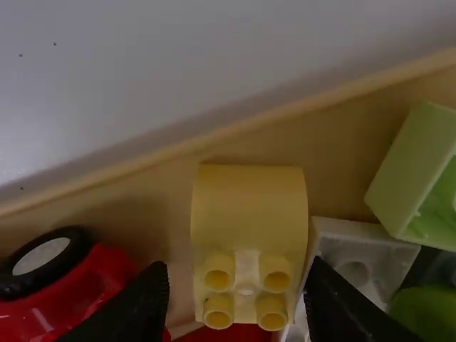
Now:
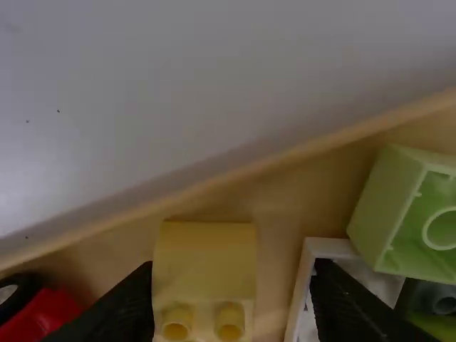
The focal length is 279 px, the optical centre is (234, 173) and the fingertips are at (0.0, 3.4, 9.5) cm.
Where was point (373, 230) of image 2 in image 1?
[398, 195]
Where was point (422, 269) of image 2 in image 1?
[447, 240]
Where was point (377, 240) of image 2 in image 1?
[403, 205]
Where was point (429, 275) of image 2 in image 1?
[453, 246]
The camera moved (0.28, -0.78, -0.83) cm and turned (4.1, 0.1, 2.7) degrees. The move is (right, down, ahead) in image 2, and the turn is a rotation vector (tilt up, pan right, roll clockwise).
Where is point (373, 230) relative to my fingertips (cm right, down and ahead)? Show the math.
Same point in image 1: (398, 195)
Lens distortion: small
With the camera's turn undone = (398, 195) rotated by (-4.1, -0.1, -2.7) degrees = (400, 207)
Parallax in x = 400 - 373 = 27 px
Pixels from centre = 400 - 234 = 166 px
Depth = (focal length * move right - pixels from centre * move ahead) / parallax = (279 * 0.28 - 166 * (-0.83)) / 27 = (78.12 - (-137.78)) / 27 = 215.9 / 27 = 8.0 cm
Right of the camera = (x - centre x) * depth / focal length = (373 - 234) * 8.0 / 279 = 4.0 cm
Down from the camera = (y - centre y) * depth / focal length = (230 - 173) * 8.0 / 279 = 1.6 cm
From the fingertips = (right, down, depth) - fingertips = (4.0, 1.6, 8.0) - (0.0, 3.4, 9.5) = (4.0, -1.8, -1.5) cm
Would the fingertips close on that exact spot? no
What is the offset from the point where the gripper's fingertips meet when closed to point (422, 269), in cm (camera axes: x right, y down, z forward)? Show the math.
Same point in image 1: (447, 240)
Lens distortion: small
With the camera's turn undone = (447, 240) rotated by (-4.1, -0.1, -2.7) degrees = (454, 251)
Parallax in x = 454 - 422 = 32 px
Pixels from centre = 454 - 234 = 220 px
Depth = (focal length * move right - pixels from centre * move ahead) / parallax = (279 * 0.28 - 220 * (-0.83)) / 32 = (78.12 - (-182.6)) / 32 = 260.72 / 32 = 8.1 cm
Right of the camera = (x - centre x) * depth / focal length = (422 - 234) * 8.1 / 279 = 5.5 cm
Down from the camera = (y - centre y) * depth / focal length = (269 - 173) * 8.1 / 279 = 2.8 cm
From the fingertips = (right, down, depth) - fingertips = (5.5, 2.8, 8.1) - (0.0, 3.4, 9.5) = (5.5, -0.6, -1.4) cm
Would the fingertips close on that exact spot? no
